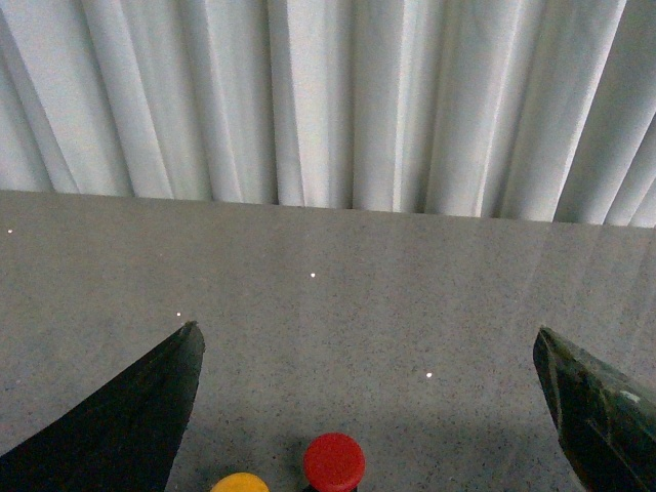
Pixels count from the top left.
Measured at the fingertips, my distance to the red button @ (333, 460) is 18 cm.
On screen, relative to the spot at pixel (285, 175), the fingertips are lower.
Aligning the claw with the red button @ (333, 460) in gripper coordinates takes 1 cm left and 16 cm down.
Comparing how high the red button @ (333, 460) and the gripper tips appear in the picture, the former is lower.
